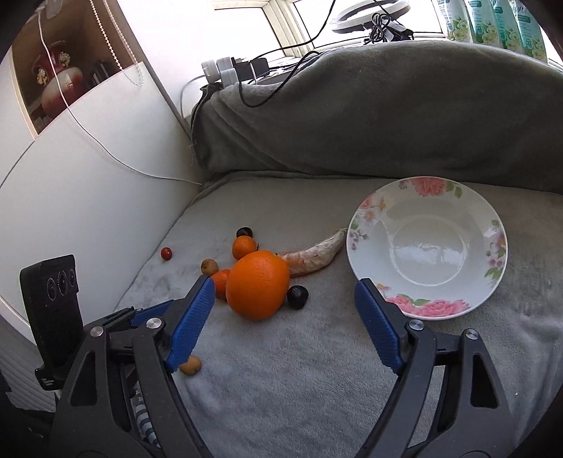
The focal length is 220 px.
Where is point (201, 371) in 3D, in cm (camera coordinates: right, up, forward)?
(-9.3, -16.9, 19.2)

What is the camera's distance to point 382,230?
0.227 meters

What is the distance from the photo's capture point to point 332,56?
20.2 cm

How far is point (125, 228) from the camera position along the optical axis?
1.246 feet

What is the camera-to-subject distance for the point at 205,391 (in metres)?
0.171

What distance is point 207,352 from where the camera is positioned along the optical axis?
0.690ft

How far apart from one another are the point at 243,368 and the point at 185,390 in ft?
0.282

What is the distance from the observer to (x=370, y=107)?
0.225 meters

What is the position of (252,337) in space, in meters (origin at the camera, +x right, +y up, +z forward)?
(-0.033, -0.123, 0.209)

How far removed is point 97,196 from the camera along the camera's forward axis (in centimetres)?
31.9

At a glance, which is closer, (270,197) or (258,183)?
(270,197)

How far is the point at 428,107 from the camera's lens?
190 mm

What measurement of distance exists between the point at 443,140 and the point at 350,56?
15.9cm

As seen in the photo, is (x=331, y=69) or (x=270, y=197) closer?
(x=331, y=69)

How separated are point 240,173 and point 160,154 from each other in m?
0.202

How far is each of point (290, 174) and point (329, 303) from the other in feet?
0.883

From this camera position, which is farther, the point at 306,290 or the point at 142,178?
the point at 142,178

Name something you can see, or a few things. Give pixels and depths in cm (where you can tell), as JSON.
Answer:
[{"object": "small tan fruit", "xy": [190, 365]}, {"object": "flowered plate", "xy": [493, 247]}, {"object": "dark round fruit", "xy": [297, 297], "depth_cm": 21.2}]
